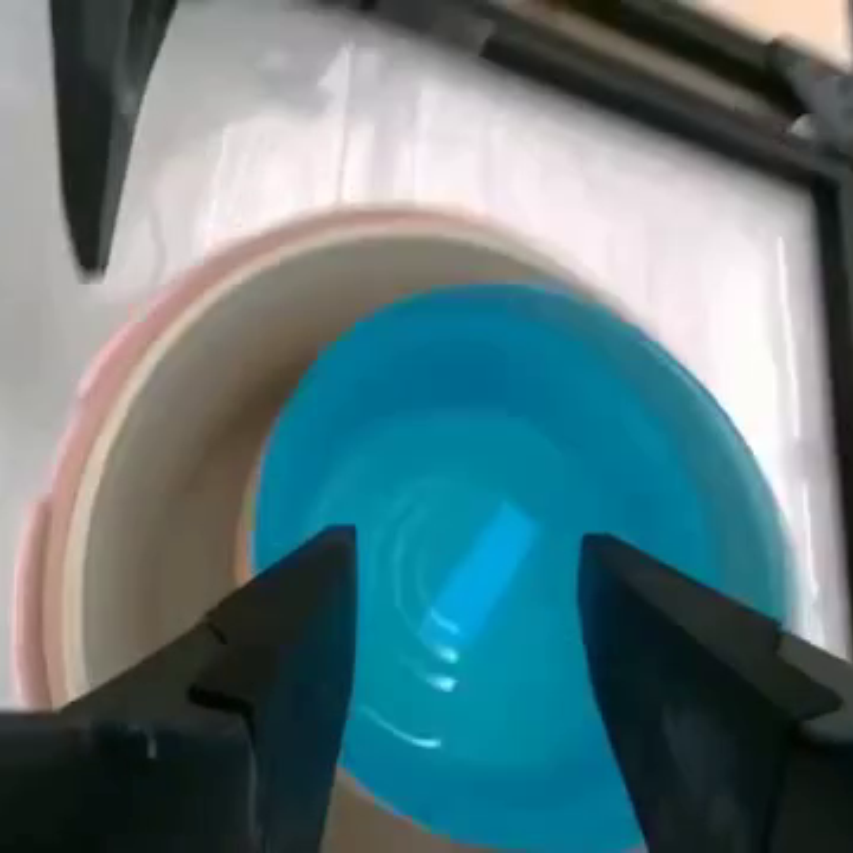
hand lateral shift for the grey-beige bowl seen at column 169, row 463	left: 6.5 centimetres
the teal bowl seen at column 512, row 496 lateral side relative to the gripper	right
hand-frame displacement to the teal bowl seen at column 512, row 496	right: 2.3 centimetres, then down: 3.9 centimetres, then forward: 10.2 centimetres
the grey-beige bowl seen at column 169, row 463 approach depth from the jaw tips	7.5 centimetres
